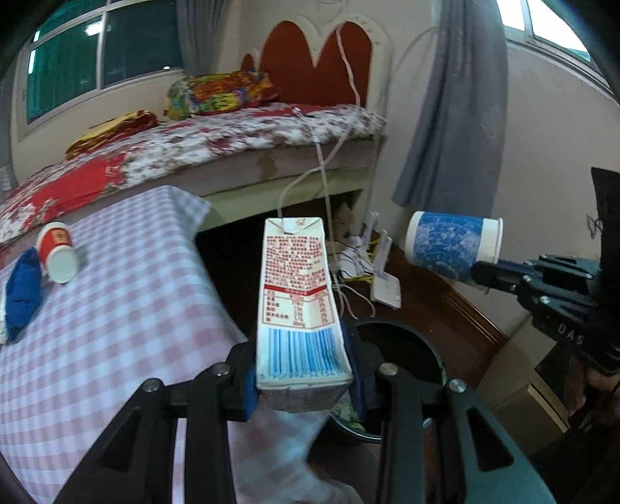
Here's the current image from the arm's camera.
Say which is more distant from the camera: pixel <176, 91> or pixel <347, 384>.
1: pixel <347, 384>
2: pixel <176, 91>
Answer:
2
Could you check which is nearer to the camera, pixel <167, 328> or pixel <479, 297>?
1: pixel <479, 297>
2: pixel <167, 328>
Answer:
2
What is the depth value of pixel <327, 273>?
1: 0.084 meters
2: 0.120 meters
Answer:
2
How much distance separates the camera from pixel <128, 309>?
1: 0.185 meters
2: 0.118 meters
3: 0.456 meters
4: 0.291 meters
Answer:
1
